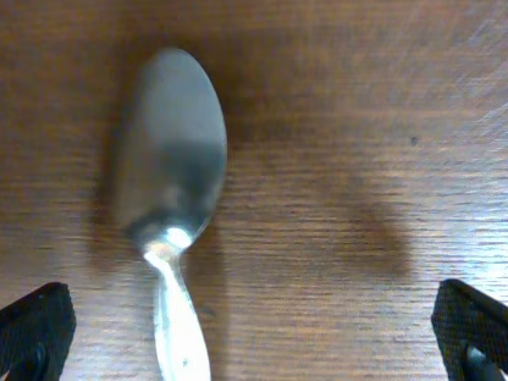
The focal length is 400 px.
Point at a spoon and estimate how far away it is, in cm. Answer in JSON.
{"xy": [170, 166], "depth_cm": 9.3}
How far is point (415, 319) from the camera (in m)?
0.108
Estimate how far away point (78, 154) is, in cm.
9.9
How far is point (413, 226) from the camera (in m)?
0.102
